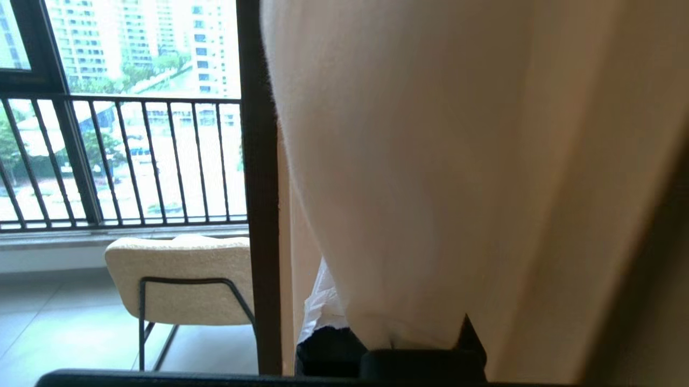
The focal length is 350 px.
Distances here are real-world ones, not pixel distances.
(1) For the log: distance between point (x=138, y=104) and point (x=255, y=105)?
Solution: approx. 1.76 m
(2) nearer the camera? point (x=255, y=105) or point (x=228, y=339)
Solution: point (x=255, y=105)
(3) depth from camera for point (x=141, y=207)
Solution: approx. 2.01 m
